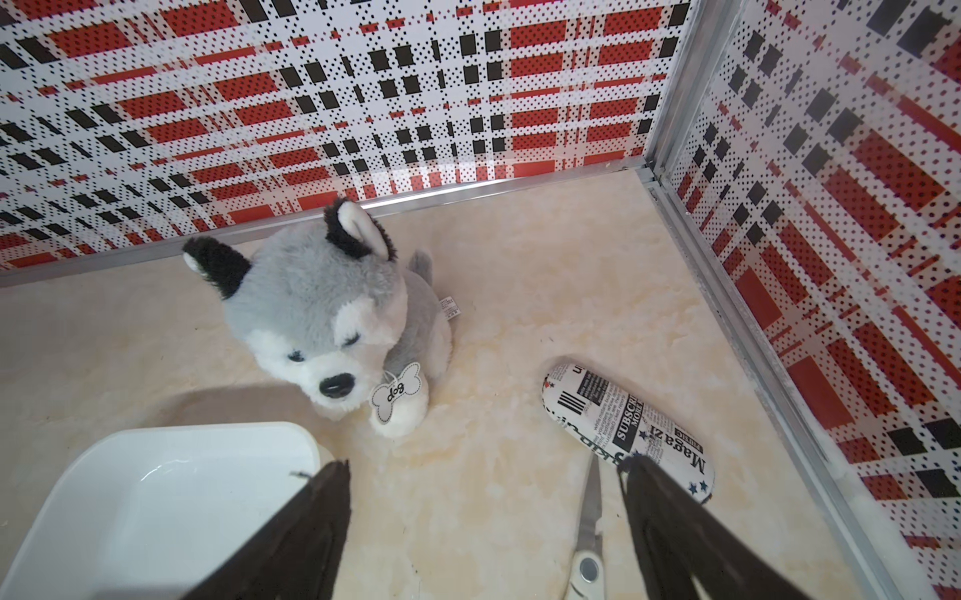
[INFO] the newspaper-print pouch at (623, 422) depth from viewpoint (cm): 30.9
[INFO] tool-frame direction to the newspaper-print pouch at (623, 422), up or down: down
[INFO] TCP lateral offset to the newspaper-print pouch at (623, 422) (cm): right: 12.6
